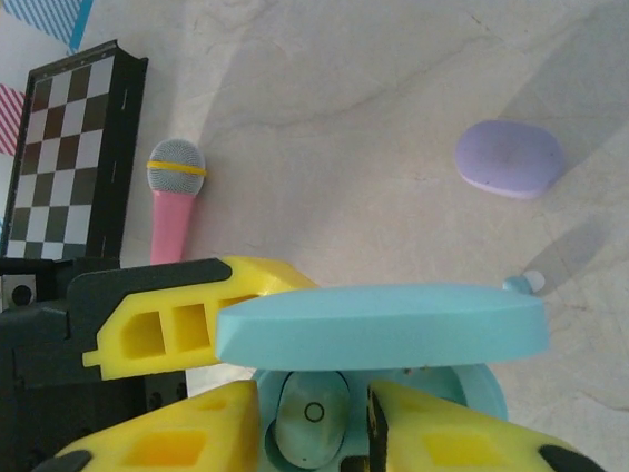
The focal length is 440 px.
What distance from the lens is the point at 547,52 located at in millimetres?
276

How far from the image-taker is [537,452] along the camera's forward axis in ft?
0.20

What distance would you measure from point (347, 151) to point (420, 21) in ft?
0.36

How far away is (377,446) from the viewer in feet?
0.28

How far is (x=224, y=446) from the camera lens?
0.07 metres

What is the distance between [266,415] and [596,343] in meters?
0.22

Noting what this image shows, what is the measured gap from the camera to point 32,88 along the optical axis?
1.754ft

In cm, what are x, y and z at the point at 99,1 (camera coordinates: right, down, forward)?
(-28.2, -30.8, 56.5)

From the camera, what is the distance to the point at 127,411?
13.1cm

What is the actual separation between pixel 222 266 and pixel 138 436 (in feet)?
0.14

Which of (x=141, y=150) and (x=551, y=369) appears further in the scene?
(x=141, y=150)

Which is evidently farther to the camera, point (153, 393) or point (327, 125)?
point (327, 125)

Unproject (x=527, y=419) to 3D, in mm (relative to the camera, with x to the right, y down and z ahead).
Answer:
(122, 105, 251)

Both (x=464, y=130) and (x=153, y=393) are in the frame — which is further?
(x=464, y=130)

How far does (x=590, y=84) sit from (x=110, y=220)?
0.43 metres

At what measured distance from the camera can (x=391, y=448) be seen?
0.224ft

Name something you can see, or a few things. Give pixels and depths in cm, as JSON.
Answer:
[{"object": "open lid", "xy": [382, 324], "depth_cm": 6.3}, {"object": "teal earbud", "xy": [311, 425], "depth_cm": 9.1}, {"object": "pink toy microphone", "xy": [174, 209], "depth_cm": 38.7}, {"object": "loose bud", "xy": [524, 281], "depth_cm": 25.3}, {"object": "chessboard", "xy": [66, 147], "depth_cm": 47.4}, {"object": "lavender case", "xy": [510, 160], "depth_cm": 25.1}]

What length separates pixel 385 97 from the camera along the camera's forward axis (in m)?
0.33
